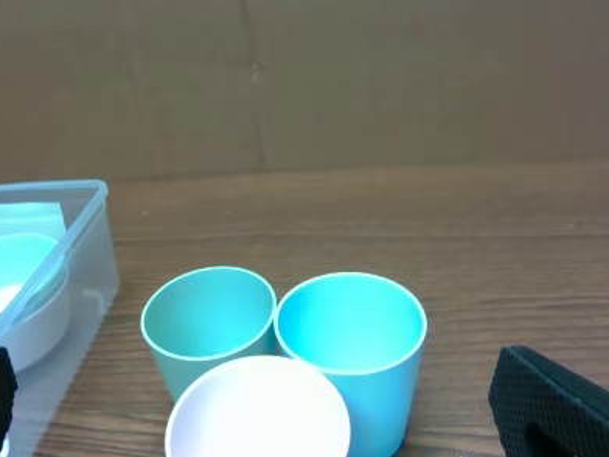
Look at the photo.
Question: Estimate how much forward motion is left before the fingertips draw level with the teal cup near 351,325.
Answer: 165 millimeters

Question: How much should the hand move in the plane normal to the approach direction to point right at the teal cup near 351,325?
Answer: 61 millimeters right, 124 millimeters down

